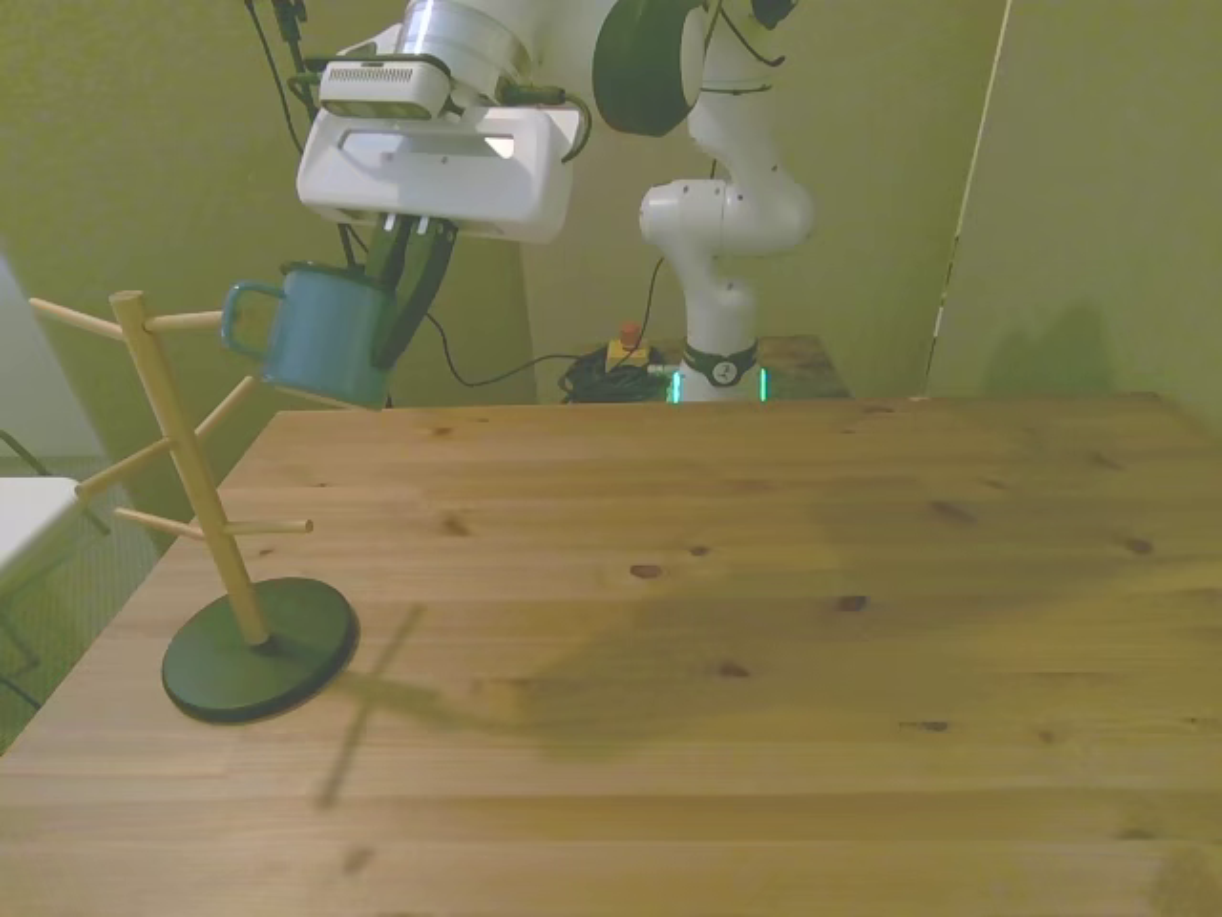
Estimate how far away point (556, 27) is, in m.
0.529
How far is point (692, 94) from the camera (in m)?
0.548
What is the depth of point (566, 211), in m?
0.469
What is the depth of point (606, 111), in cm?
54.8
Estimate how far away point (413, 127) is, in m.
0.489
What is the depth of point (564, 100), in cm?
46.4
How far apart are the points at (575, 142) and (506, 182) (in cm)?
4.9
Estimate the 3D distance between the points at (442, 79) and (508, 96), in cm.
4.2
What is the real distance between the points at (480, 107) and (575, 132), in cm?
6.4
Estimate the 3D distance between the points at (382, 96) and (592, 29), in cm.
15.2
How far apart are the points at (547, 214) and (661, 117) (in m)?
0.158
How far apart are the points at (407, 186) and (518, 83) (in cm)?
10.0
